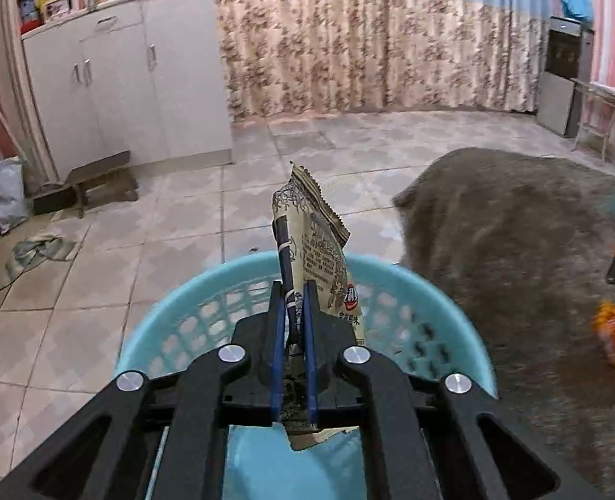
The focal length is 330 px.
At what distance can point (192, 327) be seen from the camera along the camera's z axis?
0.258 m

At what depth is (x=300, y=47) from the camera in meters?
1.816

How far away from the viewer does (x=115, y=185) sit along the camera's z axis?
1346 millimetres

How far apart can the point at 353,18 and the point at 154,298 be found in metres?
2.001

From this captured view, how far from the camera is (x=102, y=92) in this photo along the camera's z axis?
1170 millimetres

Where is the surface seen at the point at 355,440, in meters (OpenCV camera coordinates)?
(0.055, 0.212, 0.316)

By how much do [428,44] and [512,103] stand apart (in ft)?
3.414

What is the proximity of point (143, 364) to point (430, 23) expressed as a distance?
2.564 meters

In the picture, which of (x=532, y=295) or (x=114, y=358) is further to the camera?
(x=114, y=358)

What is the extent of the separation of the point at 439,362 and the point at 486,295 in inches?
2.70

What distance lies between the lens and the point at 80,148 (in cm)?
129.6

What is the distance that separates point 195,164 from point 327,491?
1.560 meters

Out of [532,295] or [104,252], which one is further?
[104,252]

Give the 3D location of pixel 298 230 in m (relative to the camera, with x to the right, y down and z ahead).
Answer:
(-0.004, -0.007, 0.126)

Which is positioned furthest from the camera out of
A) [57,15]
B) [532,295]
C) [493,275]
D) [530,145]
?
[530,145]

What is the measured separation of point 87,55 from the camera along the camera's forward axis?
1.034 metres

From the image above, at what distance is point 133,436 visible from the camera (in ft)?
0.168

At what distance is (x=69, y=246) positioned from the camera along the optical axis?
1.082 meters

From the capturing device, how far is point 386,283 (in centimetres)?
26.3

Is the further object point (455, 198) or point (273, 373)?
point (455, 198)

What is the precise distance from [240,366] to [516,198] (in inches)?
14.56

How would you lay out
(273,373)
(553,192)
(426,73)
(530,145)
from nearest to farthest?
(273,373) → (553,192) → (530,145) → (426,73)

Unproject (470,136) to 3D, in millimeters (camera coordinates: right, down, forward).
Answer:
(1096, -723, 1899)
